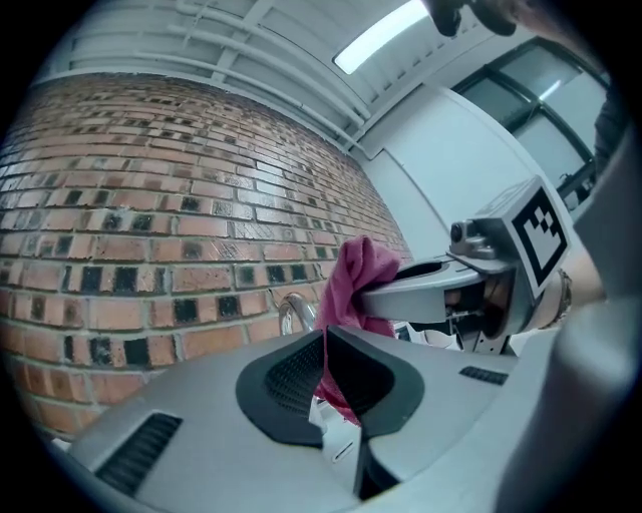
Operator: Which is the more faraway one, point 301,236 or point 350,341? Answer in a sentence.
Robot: Point 301,236 is the more distant one.
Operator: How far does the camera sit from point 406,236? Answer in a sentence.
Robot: It's 1.337 m away.
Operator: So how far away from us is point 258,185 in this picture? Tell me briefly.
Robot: Roughly 0.450 m.
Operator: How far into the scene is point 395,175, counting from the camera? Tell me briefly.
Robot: 1.415 m from the camera.
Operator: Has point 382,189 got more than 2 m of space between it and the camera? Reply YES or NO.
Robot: NO
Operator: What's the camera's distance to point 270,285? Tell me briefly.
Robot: Maybe 0.337 m.
